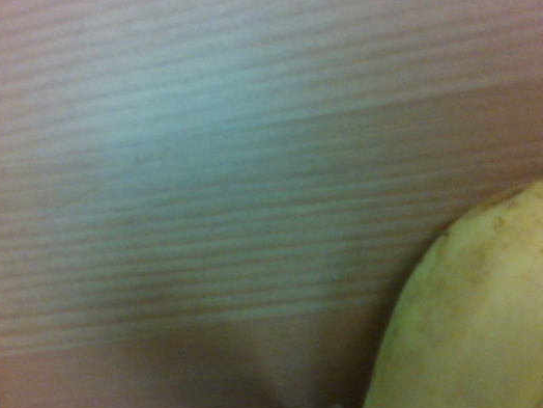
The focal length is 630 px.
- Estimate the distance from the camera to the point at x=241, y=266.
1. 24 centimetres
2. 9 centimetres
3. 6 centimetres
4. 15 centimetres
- 4
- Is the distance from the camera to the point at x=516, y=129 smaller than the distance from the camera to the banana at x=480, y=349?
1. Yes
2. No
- 2
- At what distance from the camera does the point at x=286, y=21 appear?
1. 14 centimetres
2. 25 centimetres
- 1
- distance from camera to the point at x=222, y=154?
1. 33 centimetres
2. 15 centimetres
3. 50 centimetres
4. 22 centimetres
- 2
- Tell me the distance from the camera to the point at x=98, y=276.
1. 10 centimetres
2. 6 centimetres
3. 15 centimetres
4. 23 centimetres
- 3
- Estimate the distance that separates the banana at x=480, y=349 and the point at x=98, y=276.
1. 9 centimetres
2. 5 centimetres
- 1
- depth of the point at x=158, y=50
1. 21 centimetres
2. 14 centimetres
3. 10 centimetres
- 2
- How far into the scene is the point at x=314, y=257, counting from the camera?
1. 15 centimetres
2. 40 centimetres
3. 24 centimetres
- 1
